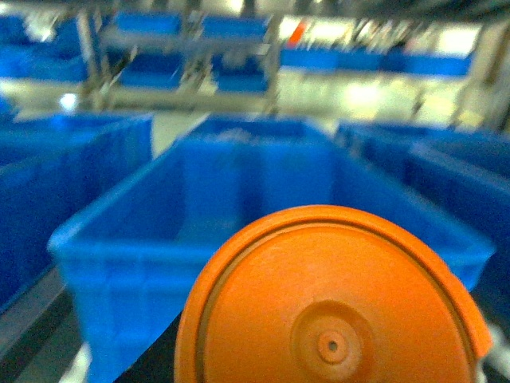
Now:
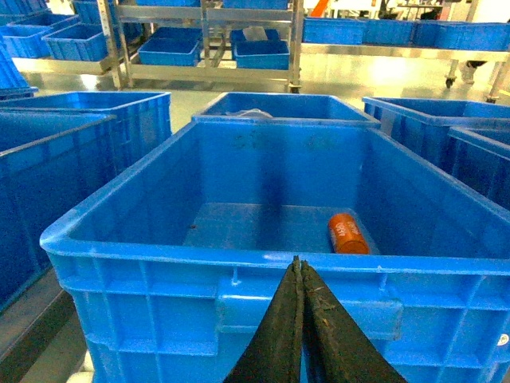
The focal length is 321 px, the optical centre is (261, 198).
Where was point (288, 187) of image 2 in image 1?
[265, 202]
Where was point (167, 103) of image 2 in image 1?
[149, 124]
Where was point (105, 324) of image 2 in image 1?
[104, 315]
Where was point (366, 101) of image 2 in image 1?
[338, 124]
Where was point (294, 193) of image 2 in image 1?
[271, 208]
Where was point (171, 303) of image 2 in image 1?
[163, 293]
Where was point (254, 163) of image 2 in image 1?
[234, 181]
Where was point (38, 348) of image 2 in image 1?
[31, 352]
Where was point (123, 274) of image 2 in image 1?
[122, 268]
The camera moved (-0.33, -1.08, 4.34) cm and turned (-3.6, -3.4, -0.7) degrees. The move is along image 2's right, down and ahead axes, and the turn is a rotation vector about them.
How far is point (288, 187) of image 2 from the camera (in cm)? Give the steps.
Same point in image 1: (265, 202)
Lens distortion: small
With the camera's turn undone = (265, 202) rotated by (3.6, 3.4, 0.7) degrees = (284, 182)
Parallax in y = 182 - 187 = -5 px, too small to triangulate
Estimated depth ≈ 59.8 cm
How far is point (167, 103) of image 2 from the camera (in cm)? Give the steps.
Same point in image 1: (149, 124)
Lens distortion: small
With the camera's turn undone = (149, 124) rotated by (3.6, 3.4, 0.7) degrees = (169, 103)
Parallax in x = 169 - 167 = 2 px, too small to triangulate
Estimated depth ≈ 97.4 cm
